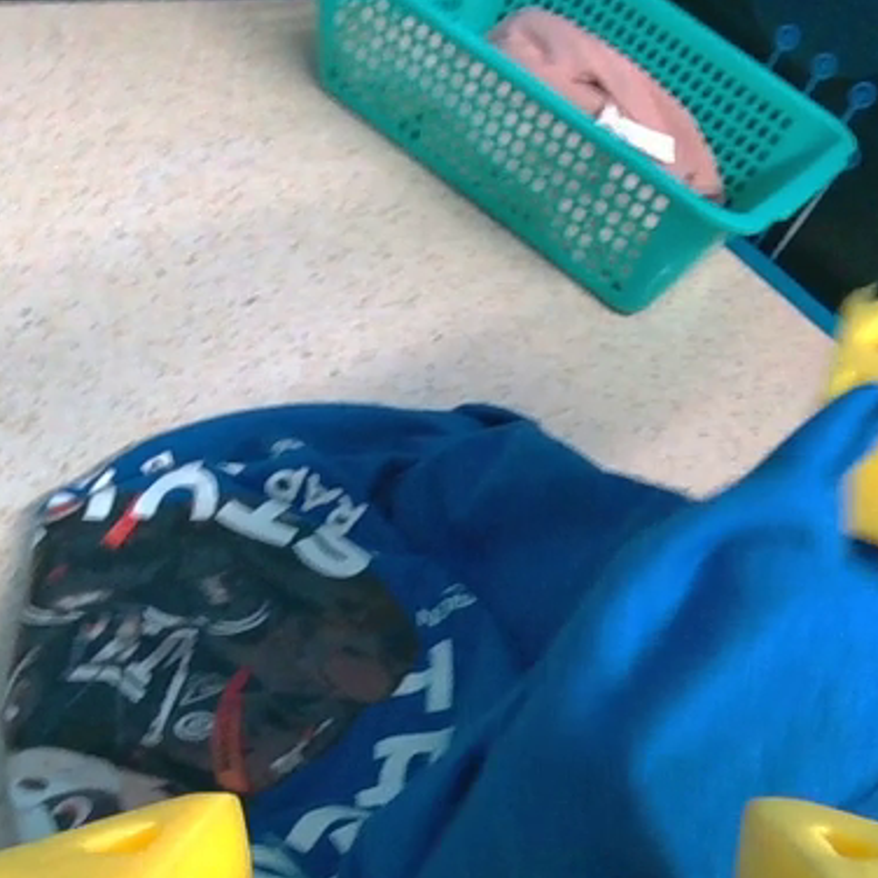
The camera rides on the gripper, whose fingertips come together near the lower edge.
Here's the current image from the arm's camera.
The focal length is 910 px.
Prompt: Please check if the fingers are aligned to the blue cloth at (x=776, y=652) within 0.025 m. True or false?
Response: false

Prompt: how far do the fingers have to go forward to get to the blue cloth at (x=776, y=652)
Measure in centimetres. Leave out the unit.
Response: 2.7

